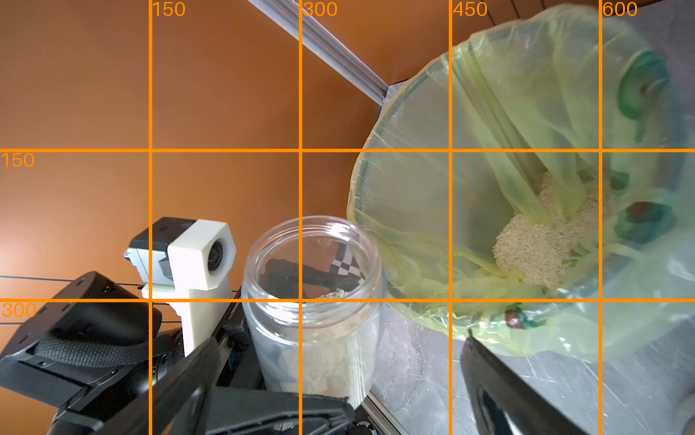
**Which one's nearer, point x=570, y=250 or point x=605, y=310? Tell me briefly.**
Closer: point x=605, y=310

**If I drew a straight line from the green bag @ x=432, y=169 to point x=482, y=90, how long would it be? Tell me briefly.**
Around 10.0 centimeters.

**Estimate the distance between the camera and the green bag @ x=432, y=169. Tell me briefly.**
Depth: 31.8 centimeters.

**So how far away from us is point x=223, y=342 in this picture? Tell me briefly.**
About 16.1 centimeters.

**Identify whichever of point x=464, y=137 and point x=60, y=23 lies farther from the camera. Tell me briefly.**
Probably point x=60, y=23.

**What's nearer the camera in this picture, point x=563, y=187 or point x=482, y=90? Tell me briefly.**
Point x=482, y=90 is the nearer one.

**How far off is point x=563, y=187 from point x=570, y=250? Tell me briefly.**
7.8 centimeters

